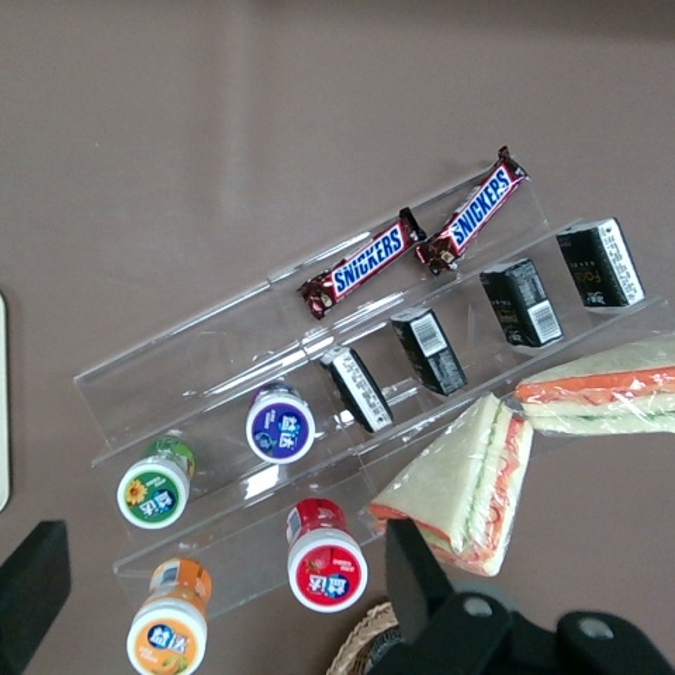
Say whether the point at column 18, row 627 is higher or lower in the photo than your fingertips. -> Lower.
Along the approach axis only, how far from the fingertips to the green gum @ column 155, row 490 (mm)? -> 268 mm.
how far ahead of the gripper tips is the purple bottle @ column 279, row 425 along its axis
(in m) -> 0.272 m.
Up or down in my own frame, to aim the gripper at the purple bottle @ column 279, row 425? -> Down.
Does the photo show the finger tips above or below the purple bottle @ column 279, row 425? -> Below.
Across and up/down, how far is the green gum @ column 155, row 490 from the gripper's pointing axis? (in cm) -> Left 8.1 cm, then down 10.4 cm.
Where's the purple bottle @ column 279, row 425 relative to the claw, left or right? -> Right.
